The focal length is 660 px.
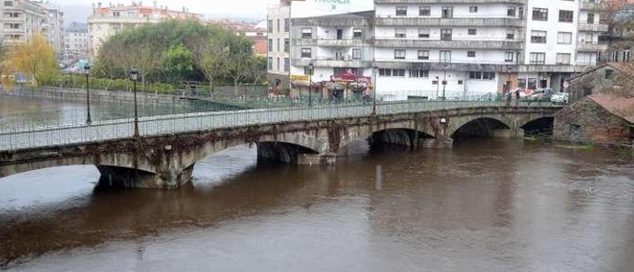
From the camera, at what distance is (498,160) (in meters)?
43.6

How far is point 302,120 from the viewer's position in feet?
125

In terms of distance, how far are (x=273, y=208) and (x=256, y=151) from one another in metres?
16.1

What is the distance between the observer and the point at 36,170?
39.0m

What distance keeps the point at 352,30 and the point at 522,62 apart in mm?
17593

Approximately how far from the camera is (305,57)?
7109 centimetres

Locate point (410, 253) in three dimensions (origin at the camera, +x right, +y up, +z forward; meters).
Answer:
(3.43, -4.31, 24.09)

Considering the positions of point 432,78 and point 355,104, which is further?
point 432,78

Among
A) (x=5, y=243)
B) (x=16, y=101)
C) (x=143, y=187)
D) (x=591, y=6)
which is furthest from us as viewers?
(x=16, y=101)

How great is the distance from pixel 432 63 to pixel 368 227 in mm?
40458

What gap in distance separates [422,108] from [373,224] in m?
21.2

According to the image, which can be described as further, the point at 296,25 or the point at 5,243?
the point at 296,25

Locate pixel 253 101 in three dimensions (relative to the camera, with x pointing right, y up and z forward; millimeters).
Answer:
(-5071, 2747, 53253)

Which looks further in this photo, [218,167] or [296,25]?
[296,25]

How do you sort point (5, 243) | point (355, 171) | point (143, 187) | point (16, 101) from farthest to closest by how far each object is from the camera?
point (16, 101)
point (355, 171)
point (143, 187)
point (5, 243)

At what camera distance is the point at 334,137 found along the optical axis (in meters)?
40.5

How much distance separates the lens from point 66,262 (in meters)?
23.0

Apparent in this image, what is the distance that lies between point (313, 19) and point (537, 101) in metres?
25.5

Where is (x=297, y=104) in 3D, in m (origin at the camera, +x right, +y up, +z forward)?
(-1.39, 2.21, 47.01)

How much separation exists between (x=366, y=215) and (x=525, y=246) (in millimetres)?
7227

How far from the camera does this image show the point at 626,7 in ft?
171

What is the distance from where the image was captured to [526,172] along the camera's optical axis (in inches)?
1561

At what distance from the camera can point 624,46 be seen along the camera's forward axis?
1689 inches
